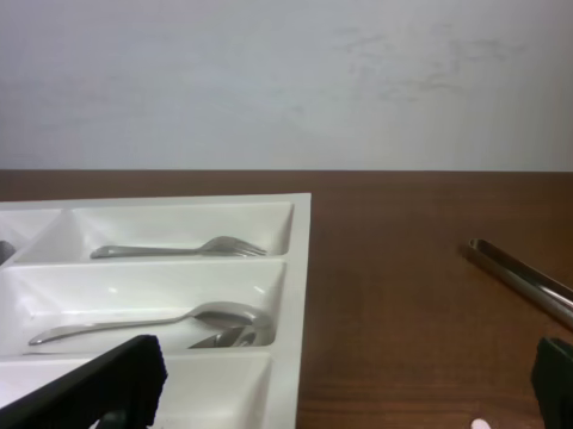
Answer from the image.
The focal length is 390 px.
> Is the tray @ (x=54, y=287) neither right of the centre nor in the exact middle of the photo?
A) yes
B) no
A
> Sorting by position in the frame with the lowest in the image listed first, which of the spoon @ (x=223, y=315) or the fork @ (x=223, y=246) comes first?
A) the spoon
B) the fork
A
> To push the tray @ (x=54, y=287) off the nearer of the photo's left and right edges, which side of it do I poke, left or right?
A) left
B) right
B
